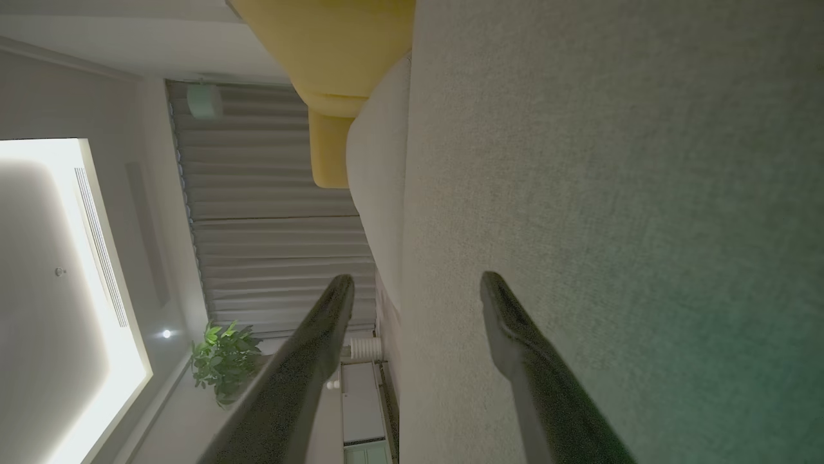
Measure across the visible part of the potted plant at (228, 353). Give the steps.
Physical size: about 78.3 cm
Opposite edges: (202, 387), (250, 326)
Size in the image = sqrt((250 - 202)^2 + (387 - 326)^2) = 78 px
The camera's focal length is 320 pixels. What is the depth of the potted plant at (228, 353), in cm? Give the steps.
Distance from the camera = focal length * physical size / size in the image = 320 * 78.3 / 78 = 321.2 cm
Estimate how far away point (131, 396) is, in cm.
279.6
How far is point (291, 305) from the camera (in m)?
3.963
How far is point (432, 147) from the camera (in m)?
0.259
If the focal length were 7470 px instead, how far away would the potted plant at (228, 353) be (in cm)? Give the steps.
Distance from the camera = focal length * physical size / size in the image = 7470 * 78.3 / 78 = 7498.7 cm
